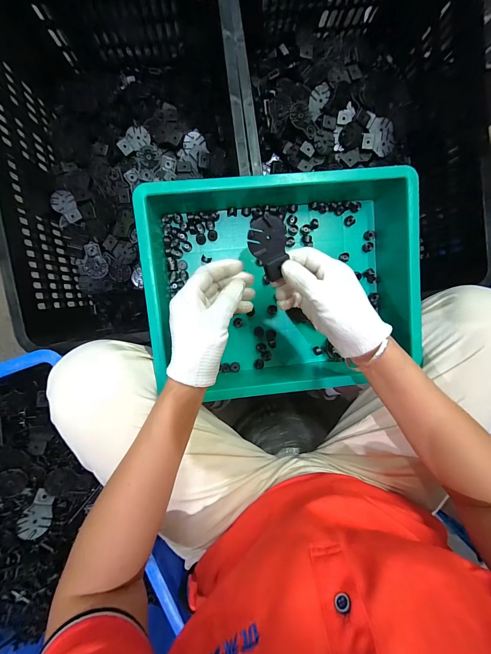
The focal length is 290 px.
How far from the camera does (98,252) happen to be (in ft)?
1.779

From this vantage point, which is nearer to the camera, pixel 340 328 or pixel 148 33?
pixel 340 328

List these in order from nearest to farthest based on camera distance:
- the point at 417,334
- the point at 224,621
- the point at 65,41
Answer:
the point at 224,621
the point at 417,334
the point at 65,41

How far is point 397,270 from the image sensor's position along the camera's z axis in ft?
1.276

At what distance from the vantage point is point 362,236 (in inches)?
16.86

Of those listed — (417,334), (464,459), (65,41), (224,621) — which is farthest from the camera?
(65,41)

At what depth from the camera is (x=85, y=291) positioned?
1.867 feet

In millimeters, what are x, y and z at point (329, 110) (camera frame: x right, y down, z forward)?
(150, -389, 519)

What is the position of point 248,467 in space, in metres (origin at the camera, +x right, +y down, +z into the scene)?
(0.004, 0.211, 0.434)

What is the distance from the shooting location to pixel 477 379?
34.4 cm

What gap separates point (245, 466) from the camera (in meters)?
0.430

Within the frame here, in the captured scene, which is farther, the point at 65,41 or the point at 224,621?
the point at 65,41

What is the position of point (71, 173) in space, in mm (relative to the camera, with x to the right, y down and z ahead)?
(-312, -276, 519)

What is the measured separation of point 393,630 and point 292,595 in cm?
6.7

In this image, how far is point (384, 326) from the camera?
0.928 ft

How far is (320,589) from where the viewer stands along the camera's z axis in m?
0.214

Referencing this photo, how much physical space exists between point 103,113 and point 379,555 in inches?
29.30

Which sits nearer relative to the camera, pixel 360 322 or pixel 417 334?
pixel 360 322

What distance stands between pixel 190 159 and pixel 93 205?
195 mm

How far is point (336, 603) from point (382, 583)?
3.7 centimetres

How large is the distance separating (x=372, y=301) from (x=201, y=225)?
10.86 inches

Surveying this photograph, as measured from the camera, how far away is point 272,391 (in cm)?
38.0

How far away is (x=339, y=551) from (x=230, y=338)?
27.7 centimetres
